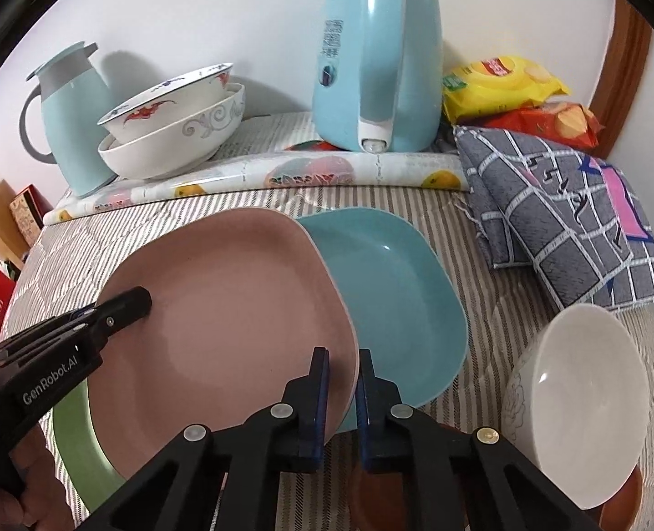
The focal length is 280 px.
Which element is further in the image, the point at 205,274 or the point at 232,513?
the point at 205,274

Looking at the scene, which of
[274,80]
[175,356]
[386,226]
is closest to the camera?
[175,356]

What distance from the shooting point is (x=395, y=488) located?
4.26 inches

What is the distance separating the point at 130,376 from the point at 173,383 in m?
0.03

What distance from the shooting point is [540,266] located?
0.495 ft

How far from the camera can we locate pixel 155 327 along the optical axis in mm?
152

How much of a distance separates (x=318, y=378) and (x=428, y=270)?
11.1 cm

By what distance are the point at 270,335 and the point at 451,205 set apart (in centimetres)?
19.7

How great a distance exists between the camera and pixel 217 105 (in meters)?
0.23

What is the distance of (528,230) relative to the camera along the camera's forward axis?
0.16 m

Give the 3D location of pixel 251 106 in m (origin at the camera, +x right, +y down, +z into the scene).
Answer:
(-0.117, -0.245, 0.371)

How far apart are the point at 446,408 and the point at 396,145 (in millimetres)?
235

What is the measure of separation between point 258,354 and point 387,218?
0.12m

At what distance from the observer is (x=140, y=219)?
25.9 cm

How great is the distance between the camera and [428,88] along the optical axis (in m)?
0.22

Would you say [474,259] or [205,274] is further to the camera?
[474,259]

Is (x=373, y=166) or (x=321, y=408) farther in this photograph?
(x=373, y=166)

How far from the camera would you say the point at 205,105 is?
0.24 m

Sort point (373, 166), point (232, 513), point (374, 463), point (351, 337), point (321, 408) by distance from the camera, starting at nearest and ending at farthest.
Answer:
point (232, 513) → point (374, 463) → point (321, 408) → point (351, 337) → point (373, 166)

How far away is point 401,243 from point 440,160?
107 millimetres

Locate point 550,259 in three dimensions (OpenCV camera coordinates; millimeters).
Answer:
(148, -7, 143)

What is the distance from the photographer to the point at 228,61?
30.8 centimetres

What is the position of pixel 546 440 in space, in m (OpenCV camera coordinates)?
(0.149, 0.117, 0.118)
